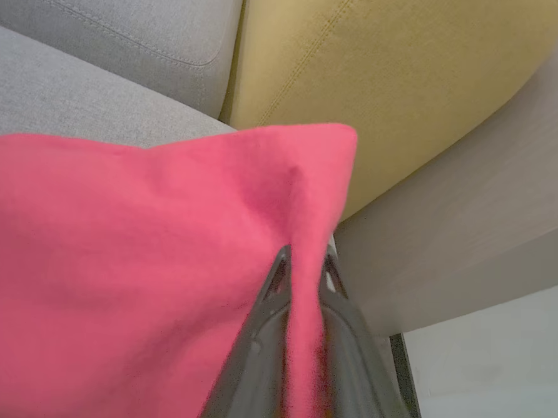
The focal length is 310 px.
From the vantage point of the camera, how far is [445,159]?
0.50m

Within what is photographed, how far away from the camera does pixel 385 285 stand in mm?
550

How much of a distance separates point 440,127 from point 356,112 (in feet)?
0.43

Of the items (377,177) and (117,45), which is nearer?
(117,45)

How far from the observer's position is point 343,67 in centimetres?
37.4

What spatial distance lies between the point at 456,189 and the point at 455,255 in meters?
0.11

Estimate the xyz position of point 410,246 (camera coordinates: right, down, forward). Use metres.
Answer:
(0.232, 0.066, 0.527)

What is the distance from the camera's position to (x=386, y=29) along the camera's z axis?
1.109 ft

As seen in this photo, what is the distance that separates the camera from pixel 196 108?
1.514ft

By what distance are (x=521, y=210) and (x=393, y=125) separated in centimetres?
20.7

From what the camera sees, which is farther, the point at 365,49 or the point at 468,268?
the point at 468,268

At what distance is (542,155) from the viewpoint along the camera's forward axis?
1.245ft

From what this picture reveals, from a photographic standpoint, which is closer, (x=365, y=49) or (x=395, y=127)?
(x=365, y=49)

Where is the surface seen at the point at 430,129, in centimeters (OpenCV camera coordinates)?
(21.9, -11.5, 43.7)

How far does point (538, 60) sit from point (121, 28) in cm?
51.8

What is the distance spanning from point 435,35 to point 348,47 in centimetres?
9.5

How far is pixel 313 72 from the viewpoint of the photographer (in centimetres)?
39.0

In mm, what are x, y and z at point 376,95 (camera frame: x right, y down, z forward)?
(124, -144, 391)

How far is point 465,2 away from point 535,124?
0.20 m

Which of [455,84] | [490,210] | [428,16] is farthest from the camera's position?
[490,210]

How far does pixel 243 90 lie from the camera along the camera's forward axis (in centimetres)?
49.2

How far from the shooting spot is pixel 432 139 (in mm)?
453

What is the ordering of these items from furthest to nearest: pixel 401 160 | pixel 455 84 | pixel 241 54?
pixel 241 54
pixel 401 160
pixel 455 84
